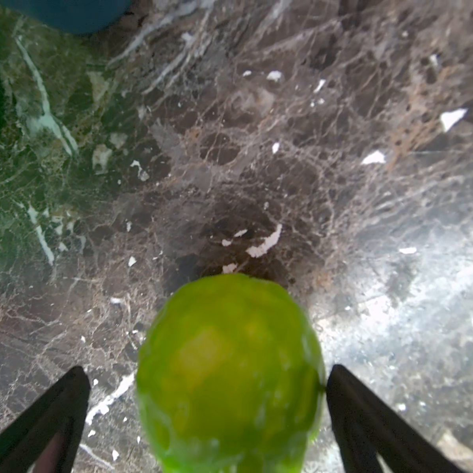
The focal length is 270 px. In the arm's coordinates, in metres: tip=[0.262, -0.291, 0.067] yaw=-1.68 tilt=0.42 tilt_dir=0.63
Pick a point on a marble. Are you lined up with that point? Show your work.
Marble: pixel (228, 135)
Where the gripper would land: (205, 379)
Gap right in the image: about -0.003 m
Gap up in the image: about 0.087 m
Image right, in the arm's axes = (cos(yaw), sin(yaw)) = (cos(-1.68), sin(-1.68)) = (-0.109, -0.994)
Image up, in the arm's axes = (-sin(yaw), cos(yaw)) = (0.994, -0.109)
Move = gap right * image right + gap up * image up = -0.003 * (-0.109, -0.994) + 0.087 * (0.994, -0.109) = (0.087, -0.007) m
Target = tip + move = (0.262, -0.291) + (0.087, -0.007) = (0.349, -0.298) m
Length of the move = sqrt(0.087^2 + (-0.007)^2) = 0.087 m
Lined up (within 0.02 m)? 0.087 >= 0.02, so no
